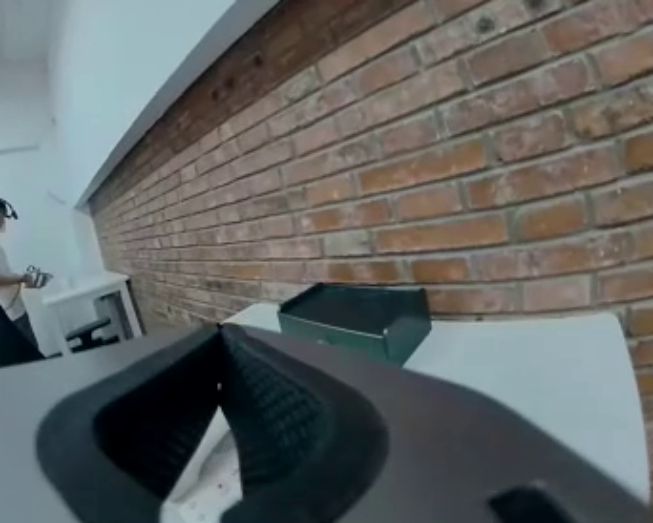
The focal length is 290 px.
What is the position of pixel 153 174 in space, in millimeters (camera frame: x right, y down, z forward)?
(-724, -353, 1038)

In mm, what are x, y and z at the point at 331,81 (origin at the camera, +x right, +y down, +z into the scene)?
(29, -345, 508)

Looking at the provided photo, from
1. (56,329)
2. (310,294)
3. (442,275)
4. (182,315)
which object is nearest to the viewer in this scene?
(442,275)

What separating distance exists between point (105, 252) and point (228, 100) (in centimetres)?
210.4

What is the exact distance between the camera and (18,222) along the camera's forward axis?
5.271 feet

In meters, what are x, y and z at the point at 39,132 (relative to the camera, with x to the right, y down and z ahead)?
(-2.689, -1.122, 1.648)

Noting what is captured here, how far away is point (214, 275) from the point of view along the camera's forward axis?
98.3cm

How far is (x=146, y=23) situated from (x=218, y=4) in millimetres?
365

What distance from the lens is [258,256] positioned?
31.70 inches

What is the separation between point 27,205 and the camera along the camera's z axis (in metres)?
1.662

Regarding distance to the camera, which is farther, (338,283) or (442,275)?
(338,283)

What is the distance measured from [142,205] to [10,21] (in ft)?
7.699

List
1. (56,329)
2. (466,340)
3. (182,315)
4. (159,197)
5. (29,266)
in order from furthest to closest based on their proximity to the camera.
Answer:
(29,266), (56,329), (182,315), (159,197), (466,340)

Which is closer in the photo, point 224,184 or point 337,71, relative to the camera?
point 337,71

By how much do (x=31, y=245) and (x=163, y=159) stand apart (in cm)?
211.8

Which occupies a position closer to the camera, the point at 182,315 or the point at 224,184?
the point at 224,184

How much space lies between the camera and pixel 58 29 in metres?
1.070

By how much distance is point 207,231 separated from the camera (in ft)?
3.031

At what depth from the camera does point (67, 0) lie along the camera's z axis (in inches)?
32.22

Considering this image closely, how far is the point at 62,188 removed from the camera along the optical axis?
1898mm

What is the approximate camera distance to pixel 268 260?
788mm

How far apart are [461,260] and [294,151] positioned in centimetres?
39.3

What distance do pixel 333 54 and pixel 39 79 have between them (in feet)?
10.933
